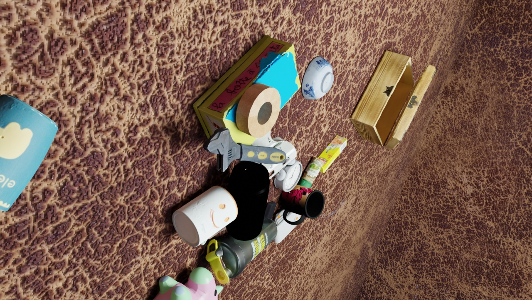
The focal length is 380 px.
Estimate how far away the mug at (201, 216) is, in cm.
76.2
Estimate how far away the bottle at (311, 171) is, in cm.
117.7
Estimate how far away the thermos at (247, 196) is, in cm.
82.0
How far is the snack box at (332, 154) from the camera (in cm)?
124.6
